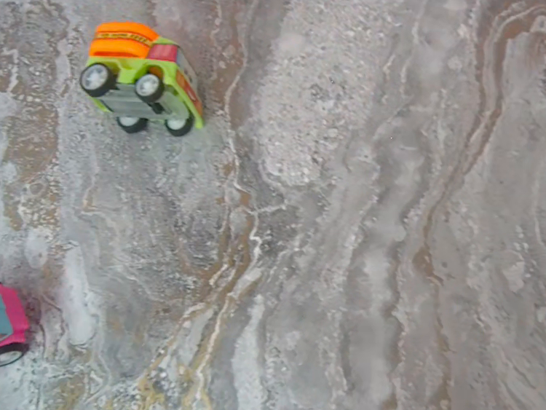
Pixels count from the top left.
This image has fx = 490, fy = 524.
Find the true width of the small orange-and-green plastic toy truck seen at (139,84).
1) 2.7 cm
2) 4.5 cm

2

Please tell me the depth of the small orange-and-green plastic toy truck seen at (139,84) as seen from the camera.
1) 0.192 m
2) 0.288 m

1

